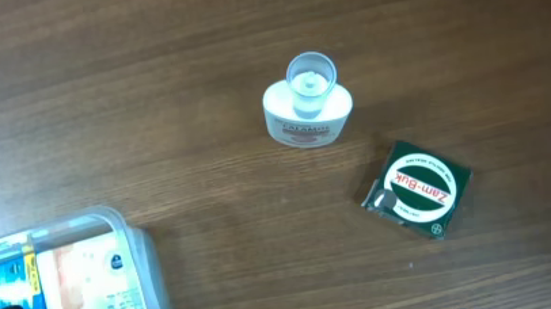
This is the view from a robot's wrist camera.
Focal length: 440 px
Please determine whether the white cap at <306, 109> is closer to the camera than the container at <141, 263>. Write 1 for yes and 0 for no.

1

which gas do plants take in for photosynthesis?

Carbon dioxide

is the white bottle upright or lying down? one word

Upright

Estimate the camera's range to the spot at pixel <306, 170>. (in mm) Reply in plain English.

Maybe 398 mm.

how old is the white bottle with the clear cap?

I can't tell its age from a photo.

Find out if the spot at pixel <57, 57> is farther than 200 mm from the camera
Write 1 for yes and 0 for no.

1

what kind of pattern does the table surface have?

It has a streaky brown wood grain.

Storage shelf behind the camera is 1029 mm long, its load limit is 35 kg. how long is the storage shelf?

The storage shelf is 1029 mm long.

